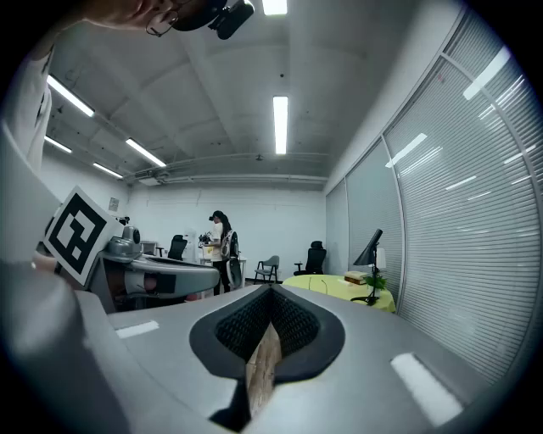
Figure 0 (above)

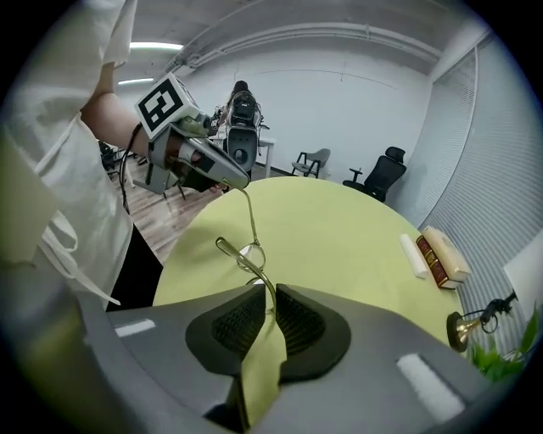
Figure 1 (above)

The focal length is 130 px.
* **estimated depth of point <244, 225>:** 1.0 feet.
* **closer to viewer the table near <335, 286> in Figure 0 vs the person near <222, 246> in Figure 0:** The table.
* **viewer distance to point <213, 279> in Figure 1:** 0.6 feet.
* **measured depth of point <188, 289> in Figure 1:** 0.6 feet.
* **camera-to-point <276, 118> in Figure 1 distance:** 7.4 feet.
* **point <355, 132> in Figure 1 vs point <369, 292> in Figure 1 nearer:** Point <369, 292> in Figure 1.
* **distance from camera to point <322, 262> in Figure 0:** 8.9 feet.
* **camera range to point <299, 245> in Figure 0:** 10.8 feet.
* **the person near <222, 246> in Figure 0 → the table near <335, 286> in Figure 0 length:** 5.3 feet.
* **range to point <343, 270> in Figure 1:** 0.8 feet.
